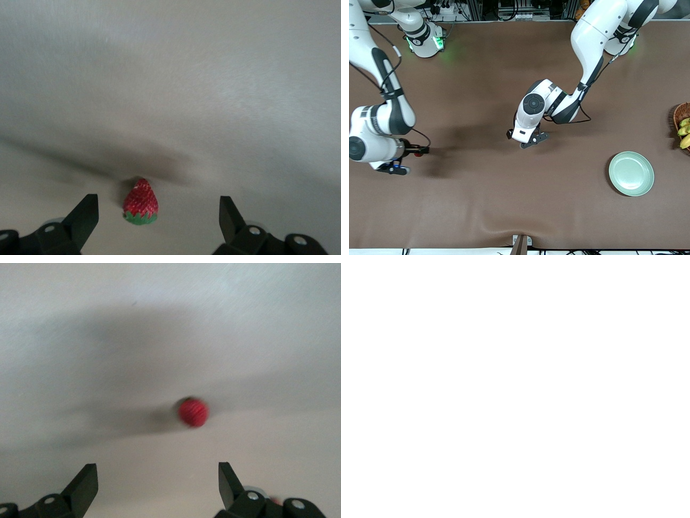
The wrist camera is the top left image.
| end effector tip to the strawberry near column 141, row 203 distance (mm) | 15 |
